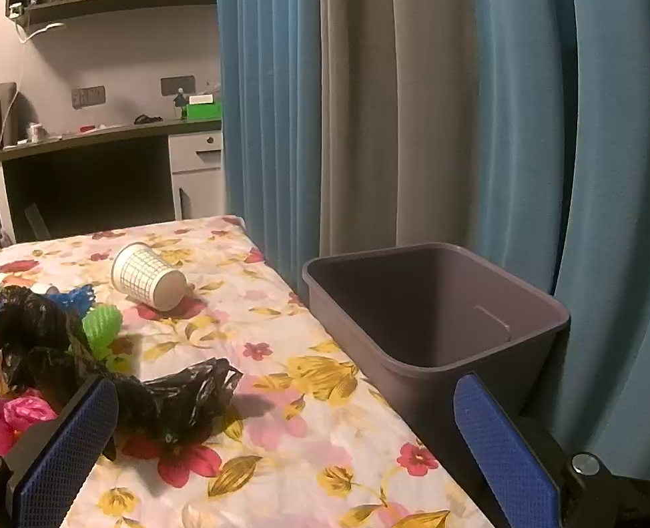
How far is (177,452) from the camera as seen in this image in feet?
0.853

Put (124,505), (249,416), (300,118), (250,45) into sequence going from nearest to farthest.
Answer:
1. (124,505)
2. (249,416)
3. (300,118)
4. (250,45)

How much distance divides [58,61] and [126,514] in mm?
2120

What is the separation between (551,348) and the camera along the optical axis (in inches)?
15.33

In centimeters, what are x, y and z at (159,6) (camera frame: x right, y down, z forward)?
(-78.2, -128.8, 164.0)

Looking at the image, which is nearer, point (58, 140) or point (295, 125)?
point (295, 125)

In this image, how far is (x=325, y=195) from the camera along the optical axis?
724mm

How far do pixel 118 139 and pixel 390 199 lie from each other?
1166 millimetres

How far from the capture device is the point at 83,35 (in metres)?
1.546

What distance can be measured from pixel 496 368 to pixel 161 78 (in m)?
2.037

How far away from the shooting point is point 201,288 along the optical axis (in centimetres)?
50.7

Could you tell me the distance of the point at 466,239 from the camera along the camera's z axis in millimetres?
568

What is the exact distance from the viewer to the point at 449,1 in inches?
17.58

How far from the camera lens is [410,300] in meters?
0.560

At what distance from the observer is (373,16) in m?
0.540

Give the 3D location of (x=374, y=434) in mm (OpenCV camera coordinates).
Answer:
(39, 126, 288)

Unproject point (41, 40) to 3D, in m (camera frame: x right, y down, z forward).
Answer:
(-1.356, -1.118, 1.451)

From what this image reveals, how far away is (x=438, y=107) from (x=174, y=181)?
48.05 inches

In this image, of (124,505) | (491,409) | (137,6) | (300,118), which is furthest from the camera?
(137,6)

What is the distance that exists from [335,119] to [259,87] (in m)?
0.502

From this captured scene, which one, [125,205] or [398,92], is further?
[125,205]

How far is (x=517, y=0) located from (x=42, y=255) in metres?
0.803

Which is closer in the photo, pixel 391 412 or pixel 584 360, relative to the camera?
pixel 391 412
